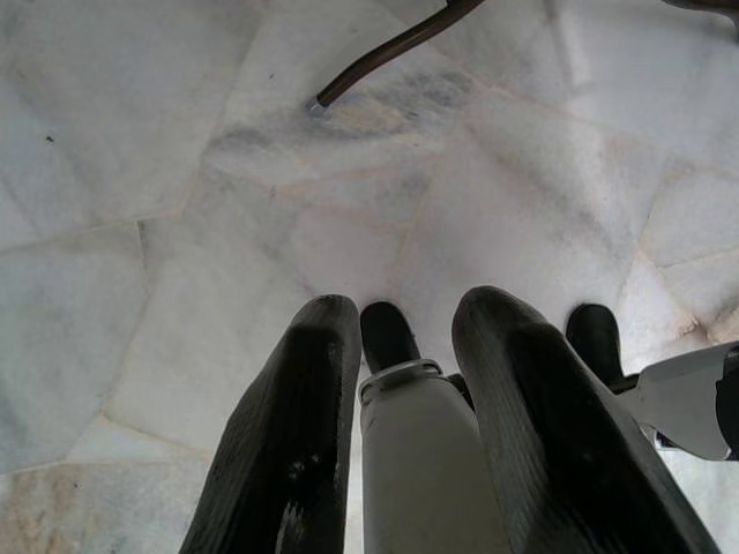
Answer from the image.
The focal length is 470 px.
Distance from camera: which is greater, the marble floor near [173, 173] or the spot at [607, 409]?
The marble floor near [173, 173].

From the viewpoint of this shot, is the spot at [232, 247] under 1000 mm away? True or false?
True.

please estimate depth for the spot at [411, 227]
682 mm.

